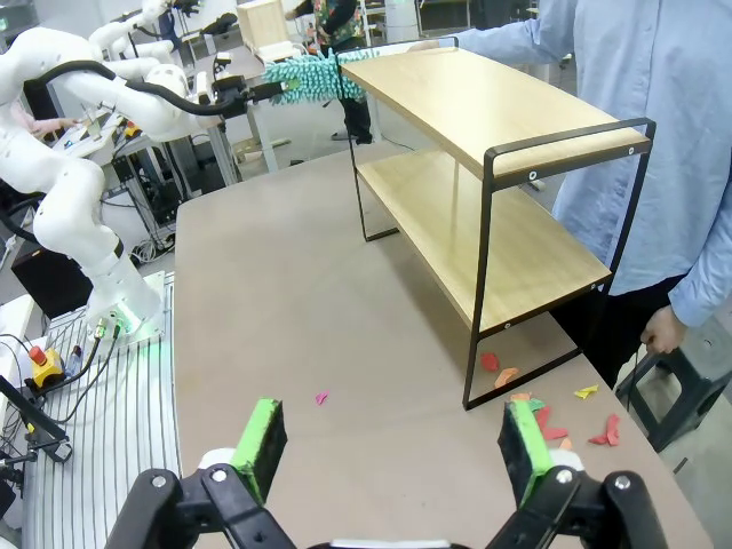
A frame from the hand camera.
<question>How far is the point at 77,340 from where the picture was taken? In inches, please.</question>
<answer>35.1 inches</answer>
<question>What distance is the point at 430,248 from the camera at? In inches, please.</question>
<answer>20.3 inches</answer>
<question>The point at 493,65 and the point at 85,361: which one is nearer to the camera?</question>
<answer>the point at 493,65</answer>
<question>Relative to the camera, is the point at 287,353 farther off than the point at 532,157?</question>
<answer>yep</answer>
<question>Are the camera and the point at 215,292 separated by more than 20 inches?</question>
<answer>yep</answer>
